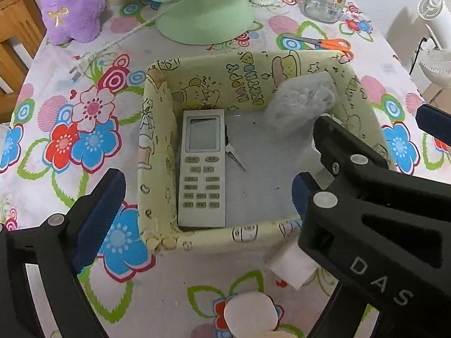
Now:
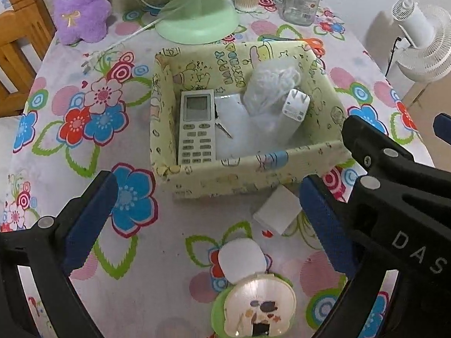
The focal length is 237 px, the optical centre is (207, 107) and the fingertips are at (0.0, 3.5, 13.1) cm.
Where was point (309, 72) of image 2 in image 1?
[346, 93]
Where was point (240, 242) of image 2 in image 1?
[250, 296]
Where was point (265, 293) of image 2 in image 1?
out of view
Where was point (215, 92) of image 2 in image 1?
[226, 111]
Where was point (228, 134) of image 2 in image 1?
[242, 167]
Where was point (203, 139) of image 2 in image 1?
[209, 177]
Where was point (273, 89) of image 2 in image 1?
[300, 114]
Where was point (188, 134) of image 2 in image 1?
[192, 169]
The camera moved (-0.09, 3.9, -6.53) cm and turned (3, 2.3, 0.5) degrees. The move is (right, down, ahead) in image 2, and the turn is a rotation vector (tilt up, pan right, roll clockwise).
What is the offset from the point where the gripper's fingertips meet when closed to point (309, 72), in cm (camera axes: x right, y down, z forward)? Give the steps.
Same point in image 1: (346, 93)
Lens distortion: significant, but it mostly cancels in the depth
Corrected for the turn = (346, 93) rotated by (-3, -2.3, -0.5) degrees = (333, 104)
Shift in y = 104 - 72 = 32 px
Pixels from centre = 104 - 107 = -3 px
Depth = (focal length × move down - pixels from centre × move ahead) / shift = (237 × 3.9 - (-3) × (-6.53)) / 32 = (924.3 - 19.59) / 32 = 904.71 / 32 = 28.3 cm
Right of the camera ≈ 13.2 cm
Down from the camera ≈ -4.4 cm
From the fingertips = (right, down, depth) - fingertips = (13.2, -4.4, 28.3) - (0.0, 3.5, 13.1) = (13.2, -7.9, 15.2) cm
Between the fingers? no
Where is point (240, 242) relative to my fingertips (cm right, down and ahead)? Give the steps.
Same point in image 1: (250, 296)
Lens distortion: too large to triangulate
Depth ≈ 21.9 cm
Right of the camera ≈ 3.5 cm
Down from the camera ≈ 14.2 cm
From the fingertips = (right, down, depth) - fingertips = (3.5, 14.2, 21.9) - (0.0, 3.5, 13.1) = (3.5, 10.7, 8.8) cm
Between the fingers? no
